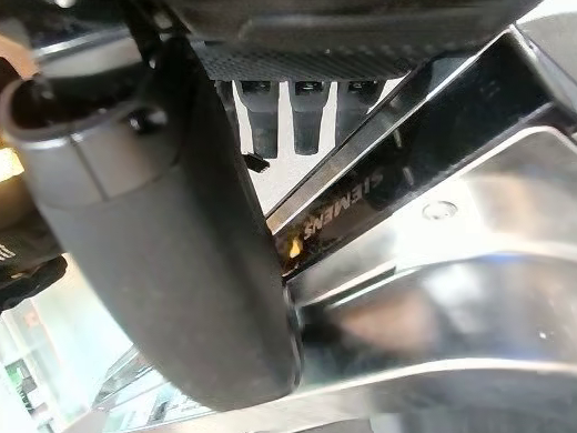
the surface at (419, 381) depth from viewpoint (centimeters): 9.1
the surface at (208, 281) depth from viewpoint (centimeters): 6.7
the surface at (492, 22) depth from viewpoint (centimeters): 5.6
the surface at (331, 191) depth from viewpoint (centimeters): 11.1
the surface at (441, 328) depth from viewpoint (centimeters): 8.4
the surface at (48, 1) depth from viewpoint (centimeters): 4.8
